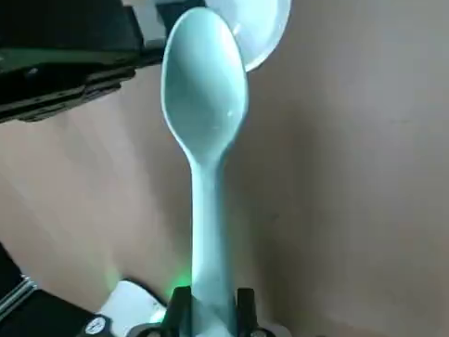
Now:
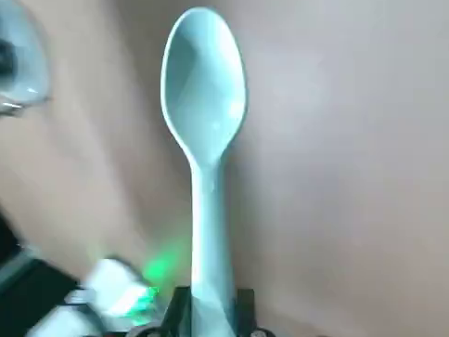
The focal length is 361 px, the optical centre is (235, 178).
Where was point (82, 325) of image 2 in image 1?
out of view
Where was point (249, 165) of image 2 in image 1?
[320, 144]
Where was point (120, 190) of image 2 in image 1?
[143, 197]
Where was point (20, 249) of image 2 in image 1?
[21, 278]
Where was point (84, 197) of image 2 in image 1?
[98, 210]
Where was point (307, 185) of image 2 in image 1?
[400, 159]
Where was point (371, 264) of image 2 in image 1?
out of view
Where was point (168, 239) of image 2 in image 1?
hidden
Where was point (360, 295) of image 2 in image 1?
out of view
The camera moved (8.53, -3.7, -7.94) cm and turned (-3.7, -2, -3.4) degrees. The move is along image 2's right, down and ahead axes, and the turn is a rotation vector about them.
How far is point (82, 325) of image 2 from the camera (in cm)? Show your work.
Same point in image 1: out of view, so can't triangulate
Depth by eye ≈ 76.5 cm
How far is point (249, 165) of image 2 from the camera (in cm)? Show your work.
Same point in image 1: (320, 144)
Lens distortion: small
With the camera's turn undone = (320, 144) rotated by (3.7, 2, 3.4) degrees = (337, 125)
Disparity in x = 337 - 249 = 88 px
Pixels from centre = 337 - 235 = 102 px
Depth = (focal length · move right - pixels from centre · move ahead) / disparity = (361 · 8.53 - 102 · (-7.94)) / 88 = (3079.33 - (-809.88)) / 88 = 3889.21 / 88 = 44.2 cm
